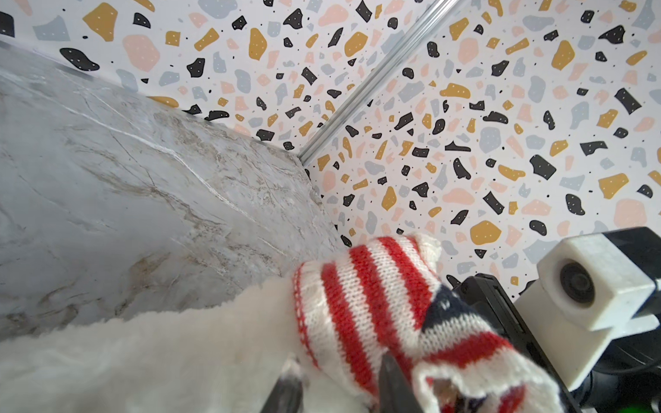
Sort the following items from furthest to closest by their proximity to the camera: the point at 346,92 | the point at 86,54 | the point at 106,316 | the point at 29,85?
the point at 346,92, the point at 86,54, the point at 29,85, the point at 106,316

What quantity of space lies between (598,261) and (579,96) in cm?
71.8

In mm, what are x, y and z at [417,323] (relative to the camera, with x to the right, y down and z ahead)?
(31, 39, 103)

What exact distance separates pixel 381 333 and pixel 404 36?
0.84 metres

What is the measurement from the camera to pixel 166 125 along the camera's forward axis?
0.54 meters

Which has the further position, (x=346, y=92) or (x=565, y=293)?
(x=346, y=92)

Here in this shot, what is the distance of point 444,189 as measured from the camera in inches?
29.47

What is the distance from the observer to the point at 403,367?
0.10m

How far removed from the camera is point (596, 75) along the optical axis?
0.62 m

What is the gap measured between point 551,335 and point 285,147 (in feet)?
2.70

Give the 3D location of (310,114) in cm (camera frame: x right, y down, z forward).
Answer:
(-5.8, -24.4, 83.8)

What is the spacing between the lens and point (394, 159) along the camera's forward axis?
0.82 meters

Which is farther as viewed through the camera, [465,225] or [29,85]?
[465,225]

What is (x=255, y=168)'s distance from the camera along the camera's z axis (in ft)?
2.23

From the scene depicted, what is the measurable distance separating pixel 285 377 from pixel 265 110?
0.74 meters

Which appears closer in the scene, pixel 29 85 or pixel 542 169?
pixel 29 85

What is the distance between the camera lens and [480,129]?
0.72 metres

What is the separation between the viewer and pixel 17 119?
0.36m

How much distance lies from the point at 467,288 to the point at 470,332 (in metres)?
0.12

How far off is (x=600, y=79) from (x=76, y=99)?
0.98m

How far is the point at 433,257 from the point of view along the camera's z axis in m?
0.13

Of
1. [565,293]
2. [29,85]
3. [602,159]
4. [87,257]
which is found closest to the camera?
[565,293]

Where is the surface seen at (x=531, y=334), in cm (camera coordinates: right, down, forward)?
(12.6, 7.5, 17.7)
